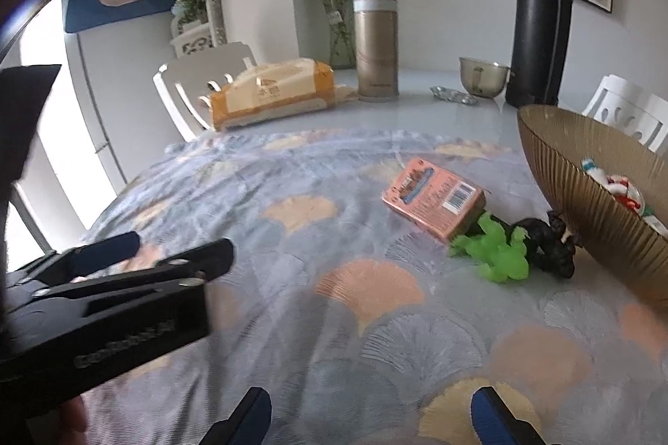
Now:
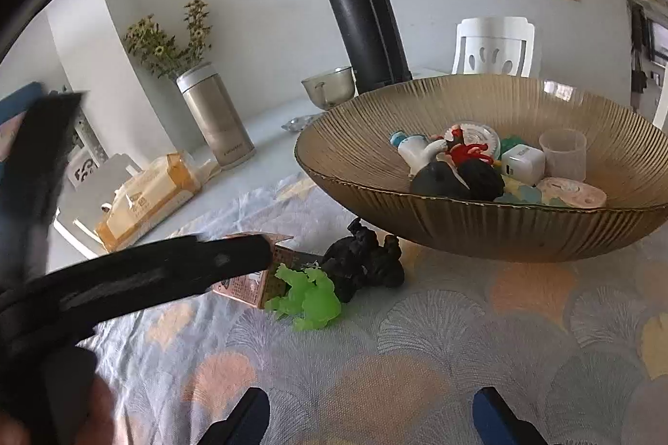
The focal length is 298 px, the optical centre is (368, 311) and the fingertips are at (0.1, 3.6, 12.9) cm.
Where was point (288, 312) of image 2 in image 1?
[473, 254]
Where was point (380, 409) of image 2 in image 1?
[543, 371]
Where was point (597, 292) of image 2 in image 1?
out of view
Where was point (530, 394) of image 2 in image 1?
[636, 402]
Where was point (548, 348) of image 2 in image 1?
[649, 375]
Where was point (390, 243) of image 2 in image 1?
[571, 241]
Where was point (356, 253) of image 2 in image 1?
[546, 236]
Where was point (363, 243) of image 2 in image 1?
[557, 231]
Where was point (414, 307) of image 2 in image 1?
[572, 301]
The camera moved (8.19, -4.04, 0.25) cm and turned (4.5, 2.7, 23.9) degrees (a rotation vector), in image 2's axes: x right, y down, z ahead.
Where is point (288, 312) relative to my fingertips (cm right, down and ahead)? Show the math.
Same point in image 1: (473, 254)
Lens distortion: small
With the camera's turn undone = (473, 254) rotated by (-4.5, -2.7, -23.9) degrees = (430, 244)
Shift in x = 430 - 288 = 142 px
Pixels from centre = 430 - 368 = 62 px
Depth = (focal length * move right - pixels from centre * move ahead) / shift = (298 * 8.19 - 62 * 0.25) / 142 = (2440.62 - 15.5) / 142 = 2425.12 / 142 = 17.1 cm
Right of the camera = (x - centre x) * depth / focal length = (288 - 368) * 17.1 / 298 = -4.6 cm
Down from the camera = (y - centre y) * depth / focal length = (312 - 311) * 17.1 / 298 = 0.1 cm
Offset = (right, down, depth) - fingertips = (-4.6, 0.1, 17.1) - (0.1, 3.6, 12.9) = (-4.7, -3.5, 4.2) cm
Would the fingertips close on that exact spot? no
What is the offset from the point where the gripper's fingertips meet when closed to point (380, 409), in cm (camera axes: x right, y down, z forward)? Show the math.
Same point in image 1: (543, 371)
Lens distortion: too large to triangulate
Depth ~ 12.7 cm
Right of the camera = (x - centre x) * depth / focal length = (380 - 368) * 12.7 / 298 = 0.5 cm
Down from the camera = (y - centre y) * depth / focal length = (409 - 311) * 12.7 / 298 = 4.2 cm
Offset = (right, down, depth) - fingertips = (0.5, 4.2, 12.7) - (0.1, 3.6, 12.9) = (0.4, 0.6, -0.2) cm
Would the fingertips close on that exact spot? yes
